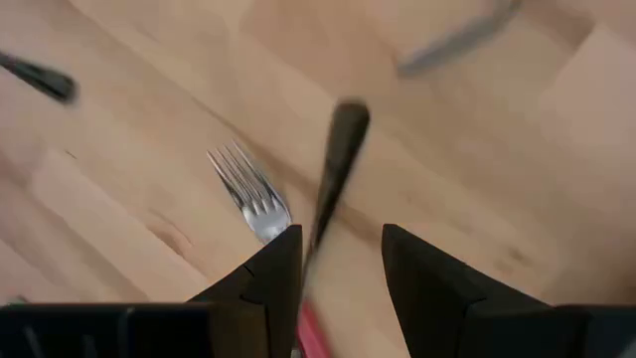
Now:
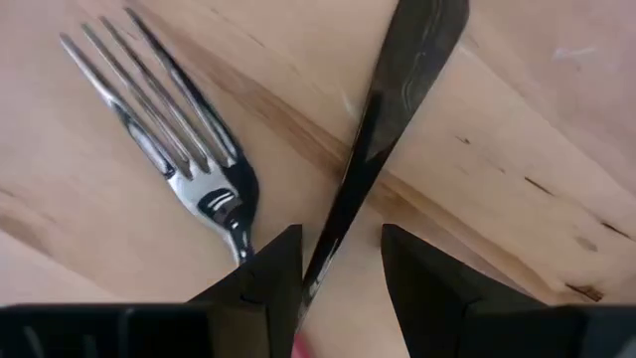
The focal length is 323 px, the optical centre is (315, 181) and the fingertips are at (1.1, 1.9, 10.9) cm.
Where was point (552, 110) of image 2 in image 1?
[458, 178]
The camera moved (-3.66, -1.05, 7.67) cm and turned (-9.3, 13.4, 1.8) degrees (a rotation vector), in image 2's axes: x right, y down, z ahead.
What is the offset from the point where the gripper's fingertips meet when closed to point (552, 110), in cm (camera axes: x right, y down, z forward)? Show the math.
In image 1: (458, 178)
Lens distortion: small
Without the rotation = (458, 178) rotated by (9.3, -13.4, -1.8) degrees = (375, 124)
Parallax in x = 375 - 552 = -177 px
Pixels from centre = 375 - 315 = 60 px
Depth = (focal length × move right - pixels from centre × move ahead) / parallax = (323 × (-3.66) - 60 × 7.67) / (-177) = (-1182.18 - 460.2) / (-177) = -1642.38 / (-177) = 9.3 cm
Right of the camera = (x - centre x) × depth / focal length = (552 - 315) × 9.3 / 323 = 6.8 cm
Down from the camera = (y - centre y) × depth / focal length = (110 - 181) × 9.3 / 323 = -2.0 cm
From the fingertips = (right, down, depth) - fingertips = (6.8, -2.0, 9.3) - (1.1, 1.9, 10.9) = (5.7, -3.9, -1.6) cm
Between the fingers? no
